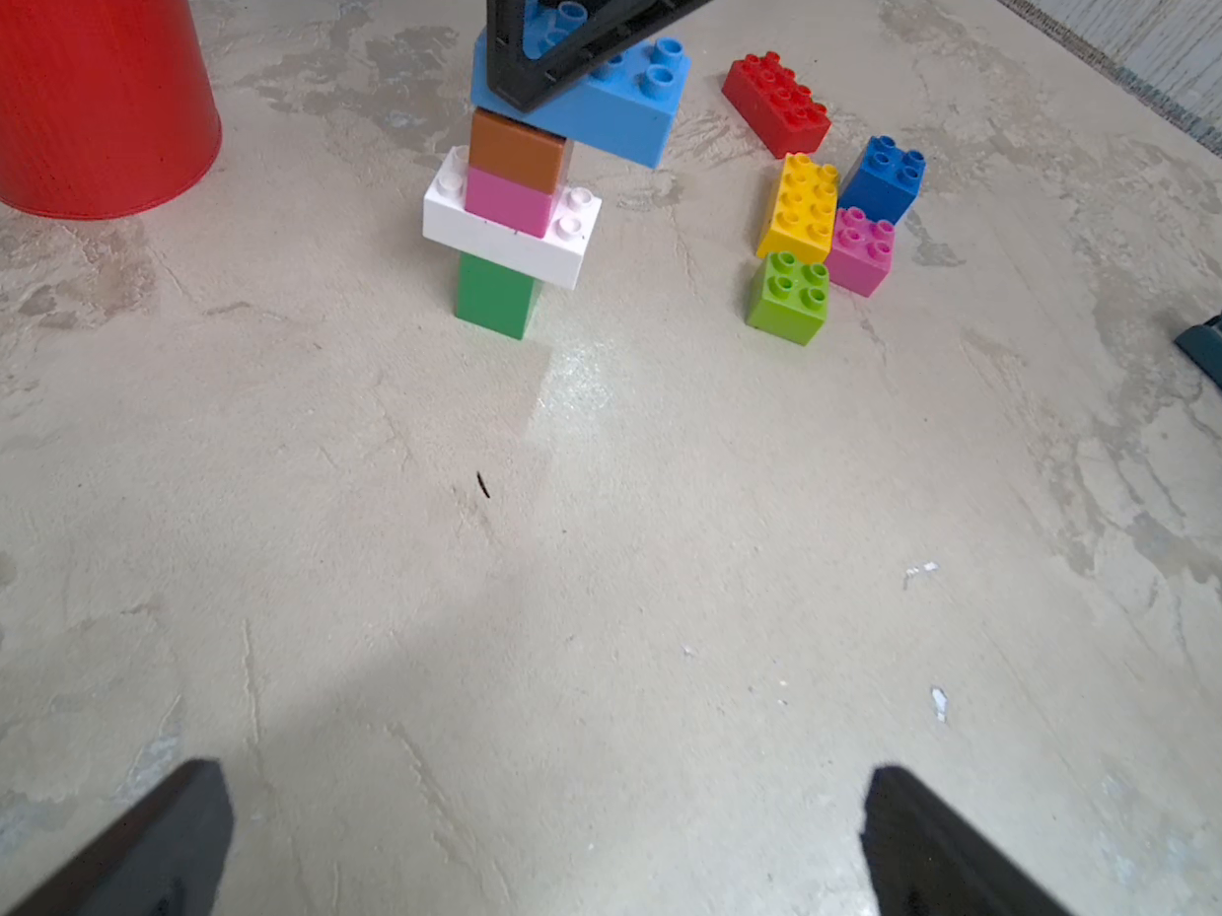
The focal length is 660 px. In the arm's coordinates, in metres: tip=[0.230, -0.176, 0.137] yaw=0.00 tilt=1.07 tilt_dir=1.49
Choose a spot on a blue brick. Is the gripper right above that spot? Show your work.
Blue brick: at (883, 182)
Spot straight below the gripper: (492, 851)
Error right in the picture ≈ 0.189 m
Error up in the picture ≈ 0.284 m
Picture right, in the arm's axes = (cos(yaw), sin(yaw)) = (cos(0.00), sin(0.00)) = (1.000, 0.000)
Picture up, in the arm's axes = (-sin(yaw), cos(yaw)) = (0.000, 1.000)
Move = error right · picture right + error up · picture up = 0.189 · (1.000, 0.000) + 0.284 · (0.000, 1.000) = (0.189, 0.284) m
Goal = tip + move = (0.230, -0.176) + (0.189, 0.284) = (0.419, 0.108) m
Length of the move = √(0.189² + 0.284²) = 0.341 m
Lined up (within 0.02 m)? 0.341 ≥ 0.02, so no
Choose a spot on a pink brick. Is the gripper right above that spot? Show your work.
Pink brick: at (863, 240)
Spot straight below the gripper: (492, 851)
Error right in the picture ≈ 0.178 m
Error up in the picture ≈ 0.257 m
Picture right, in the arm's axes = (cos(yaw), sin(yaw)) = (cos(0.00), sin(0.00)) = (1.000, 0.000)
Picture up, in the arm's axes = (-sin(yaw), cos(yaw)) = (0.000, 1.000)
Move = error right · picture right + error up · picture up = 0.178 · (1.000, 0.000) + 0.257 · (0.000, 1.000) = (0.178, 0.257) m
Goal = tip + move = (0.230, -0.176) + (0.178, 0.257) = (0.408, 0.081) m
Length of the move = √(0.178² + 0.257²) = 0.313 m
Lined up (within 0.02 m)? 0.313 ≥ 0.02, so no
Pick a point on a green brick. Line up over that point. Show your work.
Green brick: at (791, 285)
Spot straight below the gripper: (492, 851)
Error right in the picture ≈ 0.128 m
Error up in the picture ≈ 0.215 m
Picture right, in the arm's axes = (cos(yaw), sin(yaw)) = (cos(0.00), sin(0.00)) = (1.000, 0.000)
Picture up, in the arm's axes = (-sin(yaw), cos(yaw)) = (0.000, 1.000)
Move = error right · picture right + error up · picture up = 0.128 · (1.000, 0.000) + 0.215 · (0.000, 1.000) = (0.128, 0.215) m
Goal = tip + move = (0.230, -0.176) + (0.128, 0.215) = (0.358, 0.039) m
Length of the move = √(0.128² + 0.215²) = 0.250 m
Lined up to begin with (within 0.02 m)? 0.250 ≥ 0.02, so no
